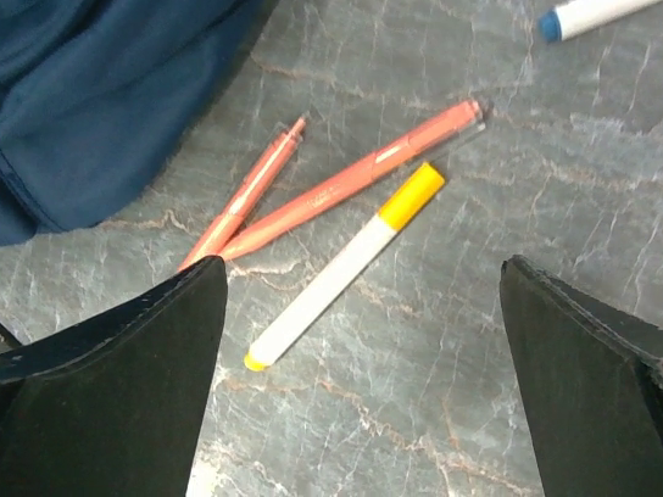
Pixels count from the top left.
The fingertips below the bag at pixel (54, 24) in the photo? yes
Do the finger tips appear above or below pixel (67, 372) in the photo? above
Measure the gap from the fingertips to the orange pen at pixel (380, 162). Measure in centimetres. 9 centimeters
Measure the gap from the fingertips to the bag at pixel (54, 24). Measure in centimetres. 14 centimeters
